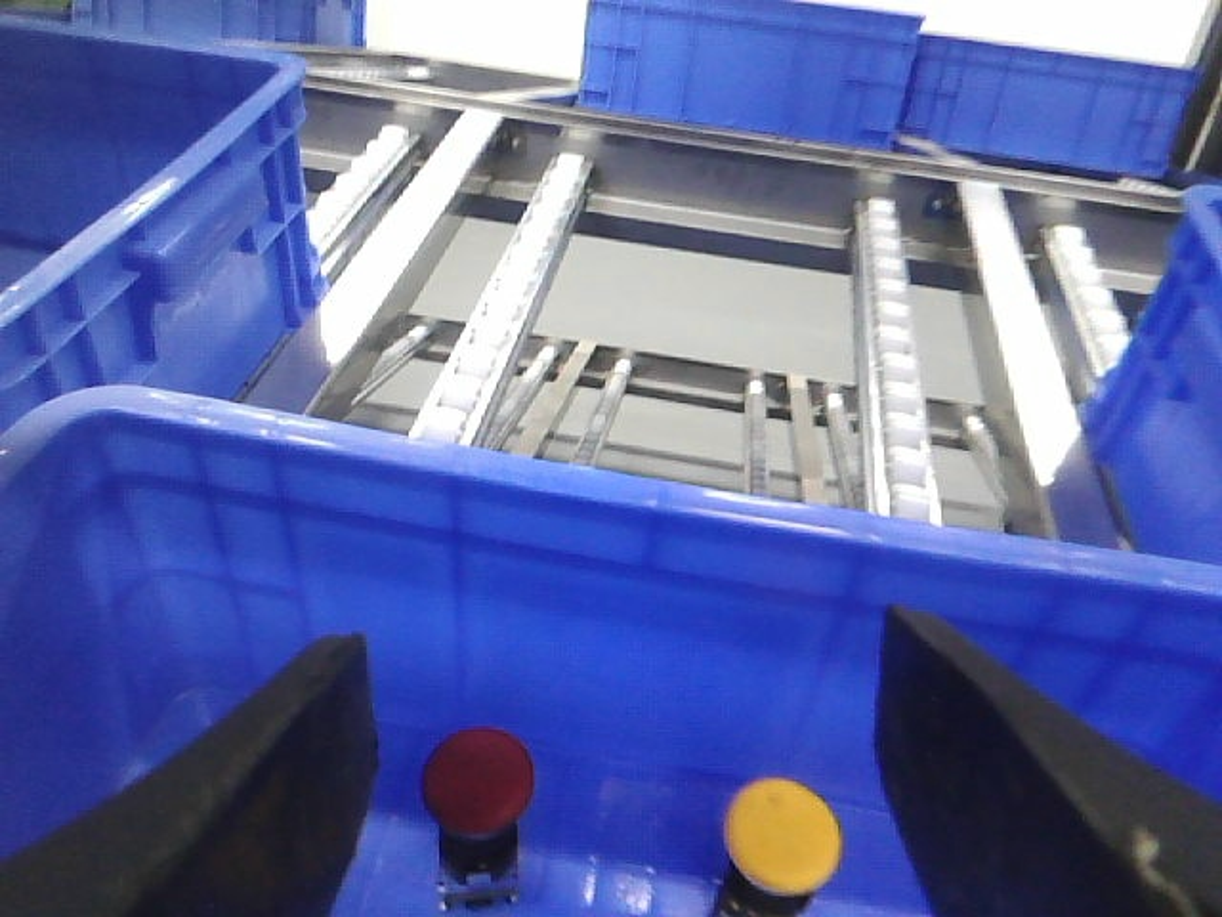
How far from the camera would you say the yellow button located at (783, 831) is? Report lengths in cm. 31.8 centimetres
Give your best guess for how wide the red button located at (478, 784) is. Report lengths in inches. 1.5 inches
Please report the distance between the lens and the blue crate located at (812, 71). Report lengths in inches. 48.8 inches
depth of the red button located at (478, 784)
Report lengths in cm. 32.4 centimetres
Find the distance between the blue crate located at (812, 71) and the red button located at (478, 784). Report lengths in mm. 1137 millimetres
